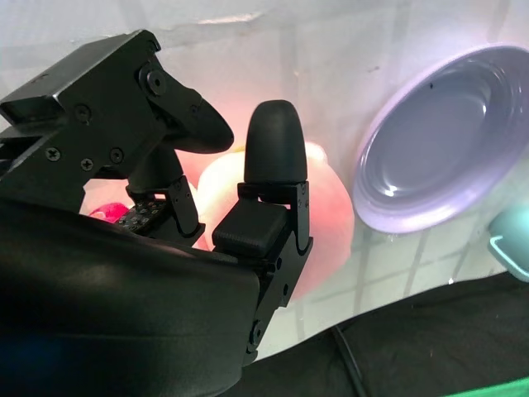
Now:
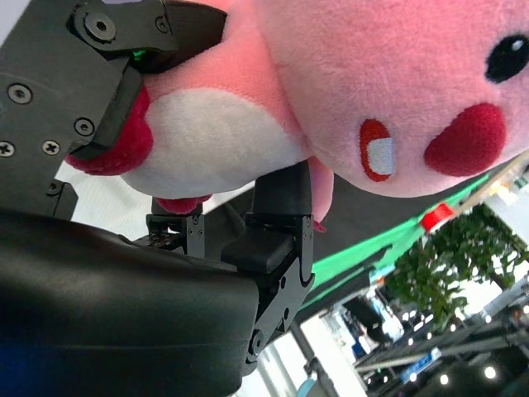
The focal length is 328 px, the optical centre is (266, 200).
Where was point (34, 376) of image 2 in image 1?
on the gripper
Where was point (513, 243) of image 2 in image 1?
out of view
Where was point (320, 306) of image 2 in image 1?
out of view
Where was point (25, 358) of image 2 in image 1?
on the gripper
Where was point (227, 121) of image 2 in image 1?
out of view
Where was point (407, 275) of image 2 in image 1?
out of view
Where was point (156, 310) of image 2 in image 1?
on the gripper
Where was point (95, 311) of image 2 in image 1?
on the gripper
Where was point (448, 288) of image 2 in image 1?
out of view
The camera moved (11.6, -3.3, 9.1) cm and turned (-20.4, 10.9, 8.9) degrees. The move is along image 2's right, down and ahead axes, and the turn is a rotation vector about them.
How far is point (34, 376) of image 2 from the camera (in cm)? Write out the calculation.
Same point in image 1: it moves with the camera, so can't triangulate
Depth by eye ≈ 5.2 cm
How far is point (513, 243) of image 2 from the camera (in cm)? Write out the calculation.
Same point in image 1: out of view, so can't triangulate
Depth by eye ≈ 347.8 cm
